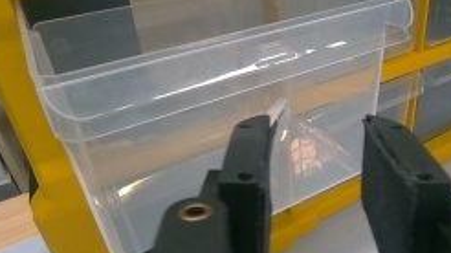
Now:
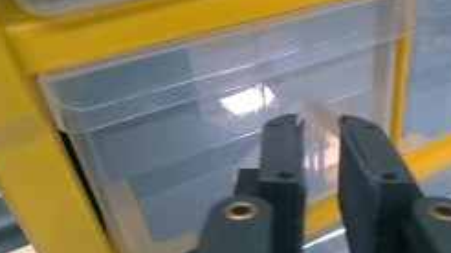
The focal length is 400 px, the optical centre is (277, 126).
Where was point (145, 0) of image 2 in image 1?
out of view
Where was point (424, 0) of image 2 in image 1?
out of view
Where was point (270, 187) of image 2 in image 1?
on the gripper
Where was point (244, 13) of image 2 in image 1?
out of view
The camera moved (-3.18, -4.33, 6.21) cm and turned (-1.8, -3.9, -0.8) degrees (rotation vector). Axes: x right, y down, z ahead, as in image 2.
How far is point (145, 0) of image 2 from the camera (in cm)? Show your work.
Match in image 1: out of view, so can't triangulate
Depth by eye ≈ 9.7 cm
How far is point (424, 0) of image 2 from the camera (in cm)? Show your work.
Match in image 1: out of view, so can't triangulate
Depth by eye ≈ 14.2 cm
